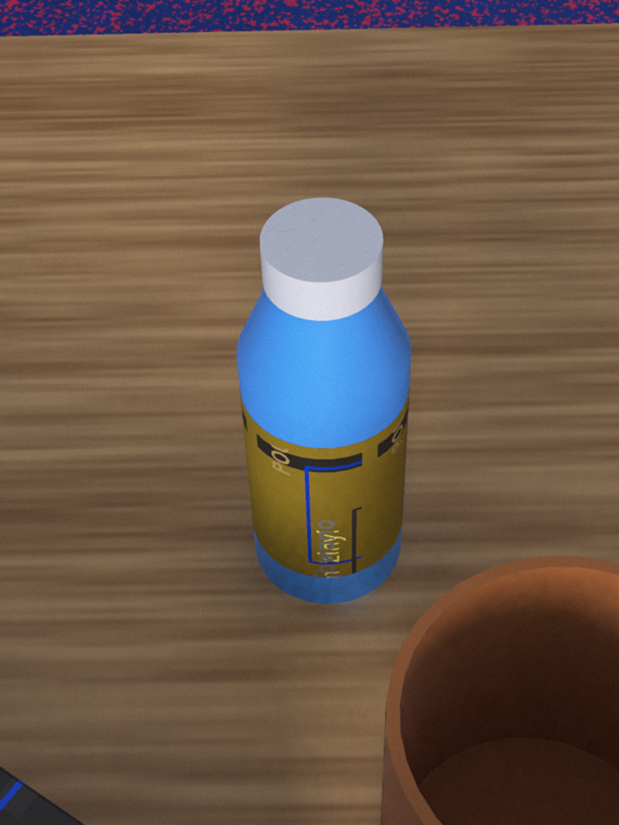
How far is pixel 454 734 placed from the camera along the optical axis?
14.22 inches

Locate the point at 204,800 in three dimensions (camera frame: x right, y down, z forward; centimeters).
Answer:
(-2.9, 10.8, 37.0)

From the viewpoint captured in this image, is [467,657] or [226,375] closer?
[467,657]

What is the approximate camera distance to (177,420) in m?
0.457

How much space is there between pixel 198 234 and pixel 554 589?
0.822 ft

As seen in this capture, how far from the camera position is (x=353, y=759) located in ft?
1.236

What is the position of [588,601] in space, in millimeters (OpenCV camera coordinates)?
(66, 45, 317)

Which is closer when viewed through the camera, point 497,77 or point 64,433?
point 64,433

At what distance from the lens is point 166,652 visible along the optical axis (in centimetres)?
40.0

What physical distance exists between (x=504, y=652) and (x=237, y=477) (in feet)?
0.438

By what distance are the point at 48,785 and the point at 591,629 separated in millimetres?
159

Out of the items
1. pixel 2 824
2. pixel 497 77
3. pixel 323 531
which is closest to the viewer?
pixel 2 824

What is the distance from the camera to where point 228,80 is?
578 millimetres

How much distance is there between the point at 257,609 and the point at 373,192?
7.68 inches

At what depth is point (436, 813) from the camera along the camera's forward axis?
36.2 centimetres

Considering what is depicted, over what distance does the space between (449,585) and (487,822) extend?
7.8cm

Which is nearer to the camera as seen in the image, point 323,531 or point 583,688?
point 583,688

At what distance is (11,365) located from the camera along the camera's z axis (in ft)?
1.559

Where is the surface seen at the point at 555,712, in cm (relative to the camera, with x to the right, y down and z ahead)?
(6.7, 8.2, 36.2)

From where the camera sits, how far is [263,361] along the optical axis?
340 mm

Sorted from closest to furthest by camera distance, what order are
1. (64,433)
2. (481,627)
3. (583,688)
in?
(481,627)
(583,688)
(64,433)

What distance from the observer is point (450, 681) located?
33.3cm

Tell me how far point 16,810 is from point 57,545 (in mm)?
137
